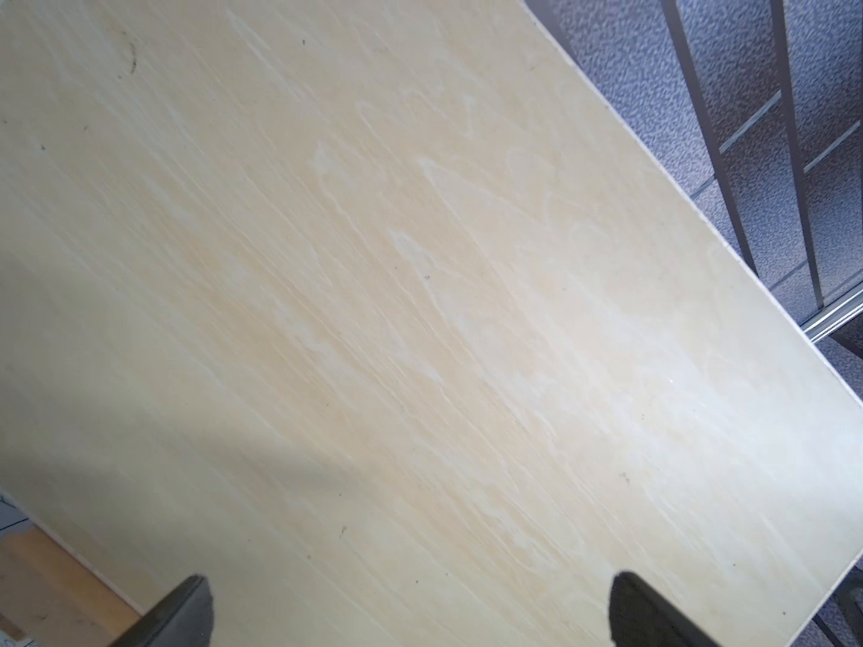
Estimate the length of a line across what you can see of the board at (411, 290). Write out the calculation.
Real size: about 28.4 cm
Endpoints: (138, 608), (589, 84)
Size in pixels = sqrt((589 - 138)^2 + (608 - 84)^2) = 691 px
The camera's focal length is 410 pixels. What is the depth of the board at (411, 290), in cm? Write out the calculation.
Distance from the camera = focal length * real size / size in pixels = 410 * 28.4 / 691 = 16.9 cm
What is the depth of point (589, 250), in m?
0.175
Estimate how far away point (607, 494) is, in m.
0.189
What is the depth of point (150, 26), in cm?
14.5
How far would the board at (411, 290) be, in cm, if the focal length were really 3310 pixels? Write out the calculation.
Distance from the camera = focal length * real size / size in pixels = 3310 * 28.4 / 691 = 136.0 cm
